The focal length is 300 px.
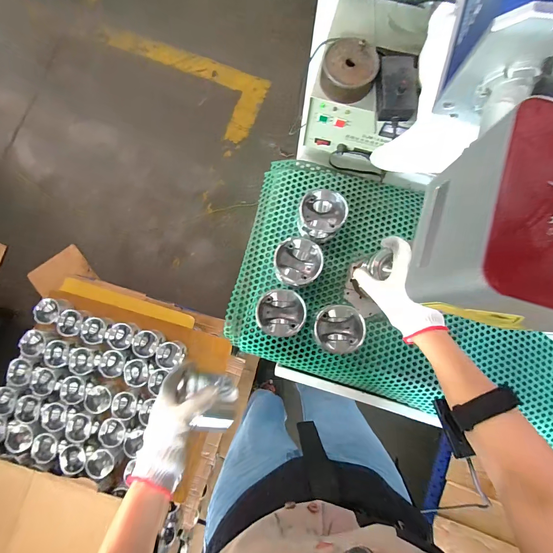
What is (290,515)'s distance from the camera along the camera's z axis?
29.1 centimetres

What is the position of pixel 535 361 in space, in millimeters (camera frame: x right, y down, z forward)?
(465, 153, 537)

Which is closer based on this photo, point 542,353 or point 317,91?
point 317,91

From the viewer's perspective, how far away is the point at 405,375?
529 mm

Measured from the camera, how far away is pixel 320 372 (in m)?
0.556

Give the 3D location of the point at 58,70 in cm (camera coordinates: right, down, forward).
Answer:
(-104.3, -98.6, 142.7)

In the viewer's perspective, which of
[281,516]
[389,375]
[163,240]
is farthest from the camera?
[163,240]

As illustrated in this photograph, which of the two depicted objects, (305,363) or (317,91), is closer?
(317,91)

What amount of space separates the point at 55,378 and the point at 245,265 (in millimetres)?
767

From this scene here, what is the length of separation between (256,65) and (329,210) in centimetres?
212.2

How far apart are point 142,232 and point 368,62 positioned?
45.09 inches

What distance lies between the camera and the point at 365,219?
56.5cm

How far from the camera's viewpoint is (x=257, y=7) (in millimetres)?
1907

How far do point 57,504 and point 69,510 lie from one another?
0.037 meters

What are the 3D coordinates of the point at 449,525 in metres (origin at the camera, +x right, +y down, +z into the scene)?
(0.595, 0.856, 1.025)

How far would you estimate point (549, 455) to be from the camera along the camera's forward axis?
0.288 meters

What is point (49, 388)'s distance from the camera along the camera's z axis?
890mm

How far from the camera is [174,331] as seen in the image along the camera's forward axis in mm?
1008

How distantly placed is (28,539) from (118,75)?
72.31 inches

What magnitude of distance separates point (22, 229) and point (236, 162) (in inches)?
38.75

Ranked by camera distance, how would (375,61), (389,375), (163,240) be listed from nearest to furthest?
(375,61) → (389,375) → (163,240)

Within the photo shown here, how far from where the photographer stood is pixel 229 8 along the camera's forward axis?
1.909m
